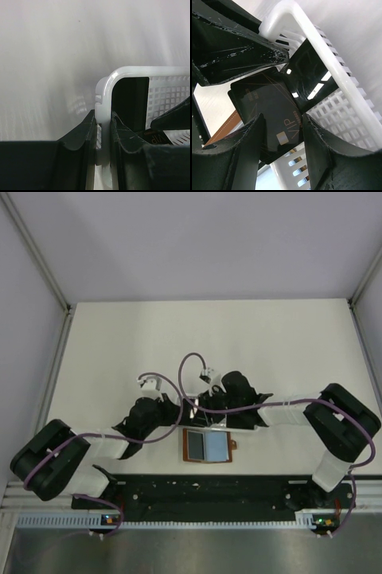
farther target (point <114, 113>, point <105, 50>): Point <105, 50>
camera proximity the white basket near <151, 71> vs point <73, 138>: Point <73, 138>
point <72, 120> depth beyond point <89, 147>: 0.09 m
spatial distance point <73, 138> to the white basket near <151, 71>: 0.09 m
distance from point <72, 120> to point <75, 52>: 0.08 m
